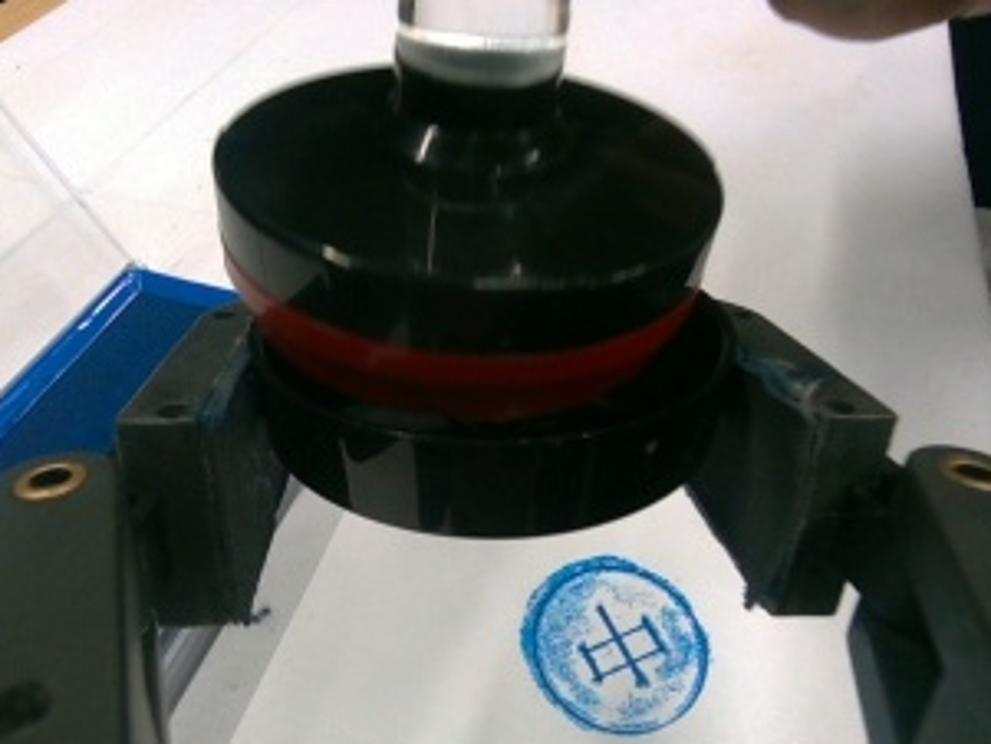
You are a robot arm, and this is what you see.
<question>How far should the jaws open to grab the blue circular imprint at (614, 643)?</question>
<answer>40 millimetres.</answer>
<question>What's the distance to the paper at (400, 699) from the camera position?</question>
<answer>159 millimetres.</answer>
